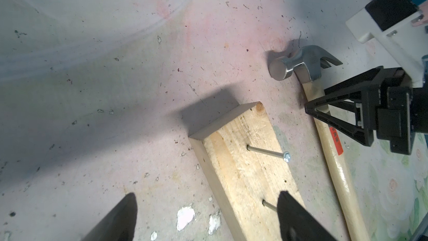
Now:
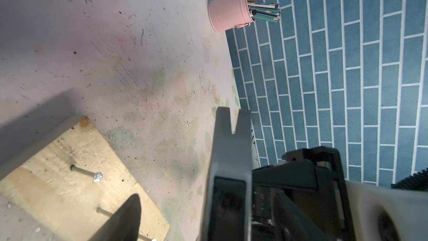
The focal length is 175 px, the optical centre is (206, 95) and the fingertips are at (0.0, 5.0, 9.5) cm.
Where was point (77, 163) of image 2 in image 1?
[251, 145]
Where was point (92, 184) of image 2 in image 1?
[260, 171]
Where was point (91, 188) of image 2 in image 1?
[260, 176]
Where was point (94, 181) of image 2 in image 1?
[262, 169]
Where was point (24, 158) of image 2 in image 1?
[218, 125]
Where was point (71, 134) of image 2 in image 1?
[249, 114]
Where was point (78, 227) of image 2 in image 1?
[247, 210]
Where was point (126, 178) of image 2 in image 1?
[288, 180]
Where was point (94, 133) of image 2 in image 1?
[265, 119]
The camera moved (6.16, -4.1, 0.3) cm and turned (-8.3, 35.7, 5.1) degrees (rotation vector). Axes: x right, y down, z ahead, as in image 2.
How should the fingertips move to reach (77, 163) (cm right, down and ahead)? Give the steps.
Same point in image 1: (251, 145)
Lens distortion: small
Corrected for the turn = (251, 145) rotated by (8.3, -35.7, -5.1) degrees = (141, 120)
Shift in x = 141 − 77 = 64 px
Pixels from centre = 141 − 206 = -65 px
Depth = (focal length × move right − pixels from centre × move ahead) ÷ shift = (175 × 6.16 − (-65) × 0.3) ÷ 64 = (1078 − (-19.5)) ÷ 64 = 1097.5 ÷ 64 = 17.1 cm
Right of the camera ≈ -12.5 cm
Down from the camera ≈ 6.2 cm
Offset = (right, down, depth) − fingertips = (-12.5, 6.2, 17.1) − (0.0, 5.0, 9.5) = (-12.5, 1.2, 7.6) cm
Would closing now pinch that exact spot? no
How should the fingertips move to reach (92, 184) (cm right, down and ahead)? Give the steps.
Same point in image 1: (260, 171)
Lens distortion: small
Corrected for the turn = (260, 171) rotated by (8.3, -35.7, -5.1) degrees = (153, 142)
Shift in x = 153 − 92 = 61 px
Pixels from centre = 153 − 206 = -53 px
Depth = (focal length × move right − pixels from centre × move ahead) ÷ shift = (175 × 6.16 − (-53) × 0.3) ÷ 61 = (1078 − (-15.9)) ÷ 61 = 1093.9 ÷ 61 = 17.9 cm
Right of the camera ≈ -11.7 cm
Down from the camera ≈ 8.5 cm
Offset = (right, down, depth) − fingertips = (-11.7, 8.5, 17.9) − (0.0, 5.0, 9.5) = (-11.7, 3.5, 8.4) cm
Would closing now pinch that exact spot? no
